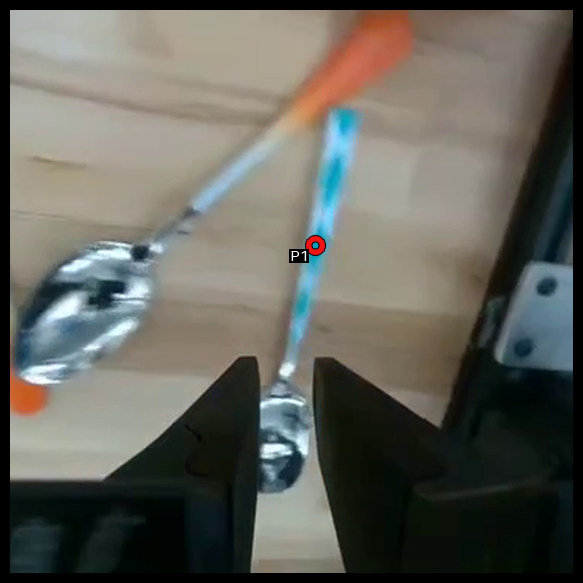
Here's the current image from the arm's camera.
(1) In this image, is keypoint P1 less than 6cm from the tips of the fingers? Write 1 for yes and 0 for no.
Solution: 0
